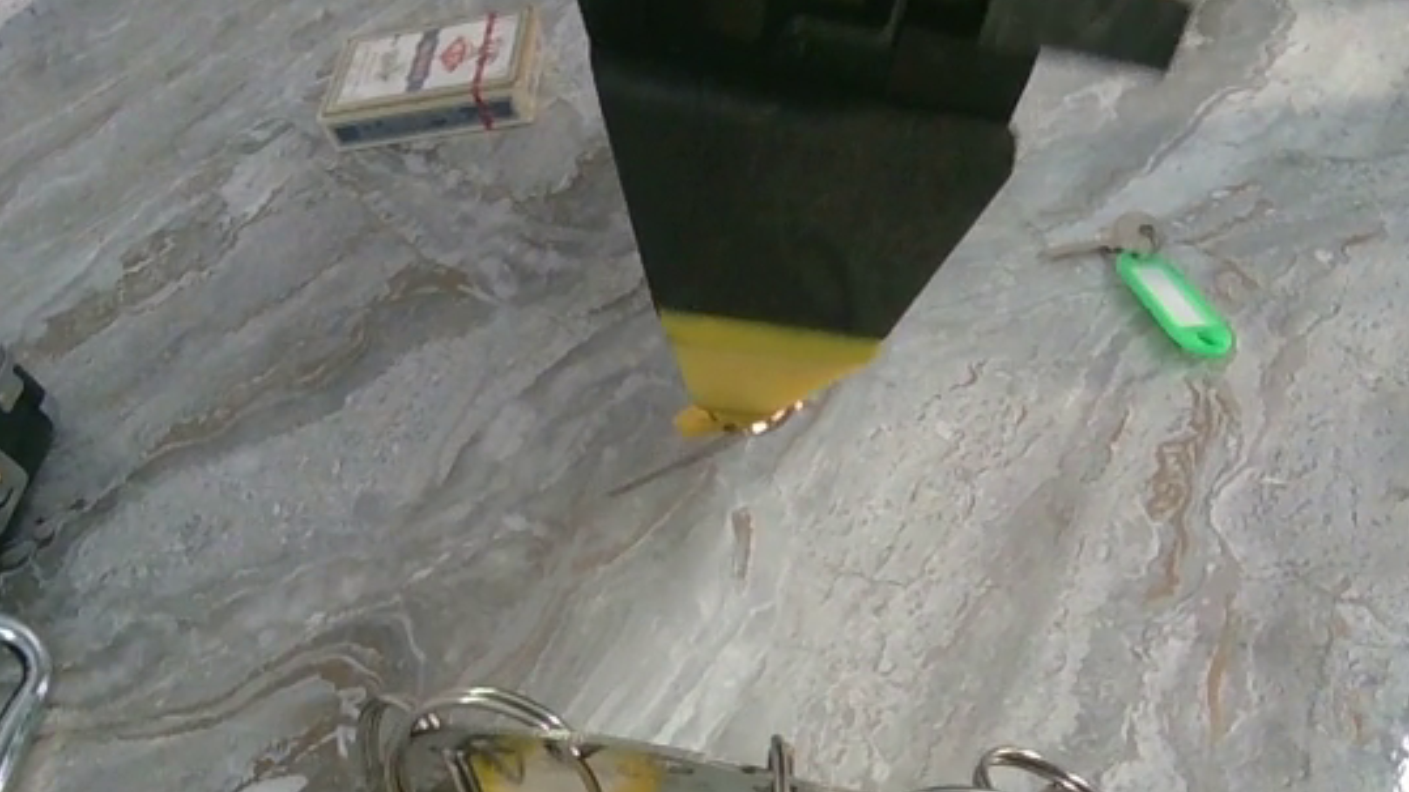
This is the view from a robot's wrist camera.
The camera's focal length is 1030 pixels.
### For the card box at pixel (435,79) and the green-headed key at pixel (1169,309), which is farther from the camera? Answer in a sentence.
The card box sits farther back.

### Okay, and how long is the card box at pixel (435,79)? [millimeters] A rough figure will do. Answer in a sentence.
It's 91 mm long.

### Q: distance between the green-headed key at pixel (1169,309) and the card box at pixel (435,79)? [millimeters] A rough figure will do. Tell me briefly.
308 mm

